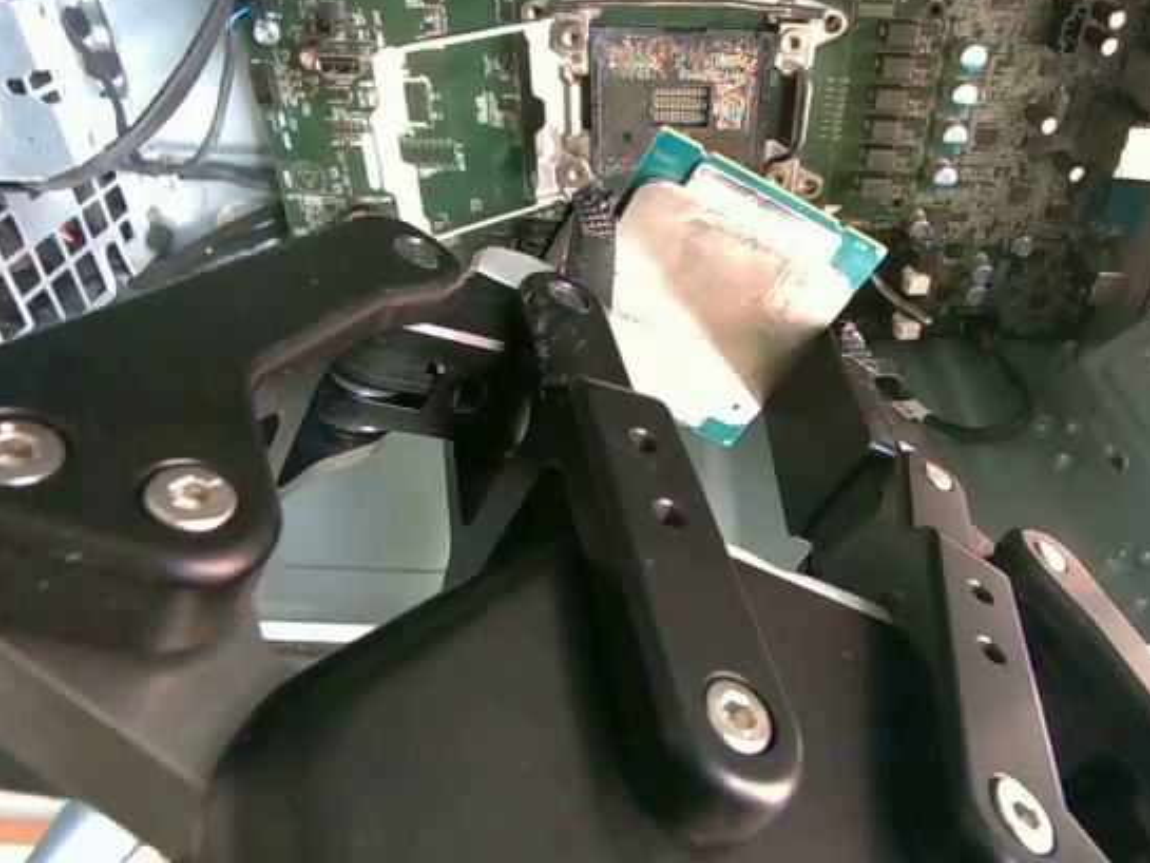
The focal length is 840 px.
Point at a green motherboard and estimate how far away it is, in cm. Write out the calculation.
Pixel: (897, 34)
Edges: (256, 92), (1108, 92)
Apparent size = 1108 - 256 = 852 px
Actual size ≈ 28.1 cm
Depth = focal length · actual size / apparent size = 840 · 28.1 / 852 = 27.7 cm
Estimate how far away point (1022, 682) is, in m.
0.08
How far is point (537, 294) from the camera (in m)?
0.11
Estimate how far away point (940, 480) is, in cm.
11.9
